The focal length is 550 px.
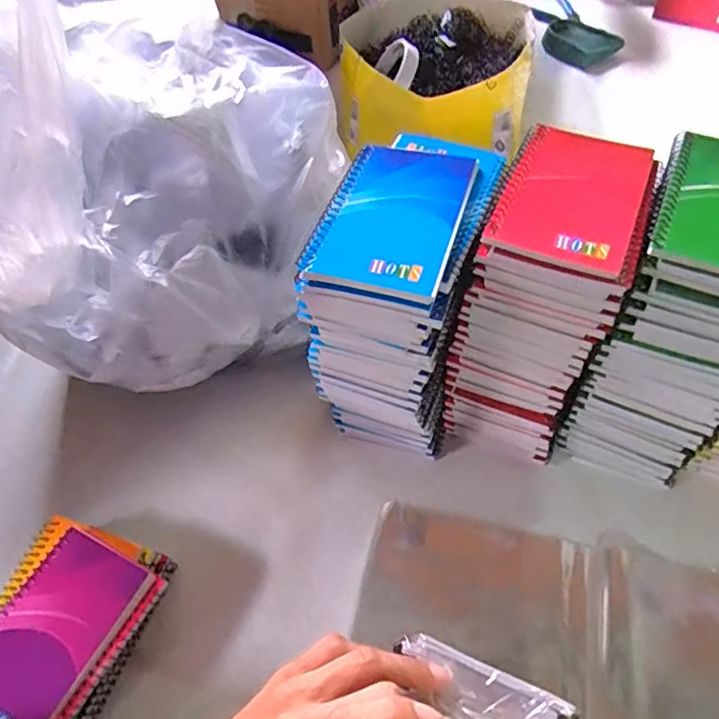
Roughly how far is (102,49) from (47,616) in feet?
1.36

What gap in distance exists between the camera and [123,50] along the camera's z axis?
0.46 metres

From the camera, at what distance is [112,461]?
495 millimetres

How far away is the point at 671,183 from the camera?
0.35 m

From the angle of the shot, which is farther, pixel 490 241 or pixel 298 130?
pixel 298 130

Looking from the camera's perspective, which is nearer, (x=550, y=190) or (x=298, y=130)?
(x=550, y=190)

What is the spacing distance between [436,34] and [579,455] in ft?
1.65

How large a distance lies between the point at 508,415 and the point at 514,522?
9.1cm

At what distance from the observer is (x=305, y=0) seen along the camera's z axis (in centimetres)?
78.1

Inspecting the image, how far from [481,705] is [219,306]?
1.074ft

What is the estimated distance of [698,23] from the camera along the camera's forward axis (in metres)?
0.82

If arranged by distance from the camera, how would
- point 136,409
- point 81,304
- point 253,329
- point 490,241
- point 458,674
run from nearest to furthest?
point 458,674
point 490,241
point 81,304
point 253,329
point 136,409

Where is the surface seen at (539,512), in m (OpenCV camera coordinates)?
(0.149, 0.127, 0.454)

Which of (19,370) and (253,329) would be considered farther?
(19,370)

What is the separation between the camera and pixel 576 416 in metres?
0.43

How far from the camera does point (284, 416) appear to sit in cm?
50.1

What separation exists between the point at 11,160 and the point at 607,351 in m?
0.39

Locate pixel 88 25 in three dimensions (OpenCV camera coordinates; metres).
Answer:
(-0.207, -0.255, 0.420)

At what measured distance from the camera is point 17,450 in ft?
1.67

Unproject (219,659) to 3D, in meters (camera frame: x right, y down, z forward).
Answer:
(-0.102, 0.220, 0.401)

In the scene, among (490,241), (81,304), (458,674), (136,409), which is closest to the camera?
(458,674)

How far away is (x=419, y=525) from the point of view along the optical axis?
454 mm

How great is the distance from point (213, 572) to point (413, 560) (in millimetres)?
159
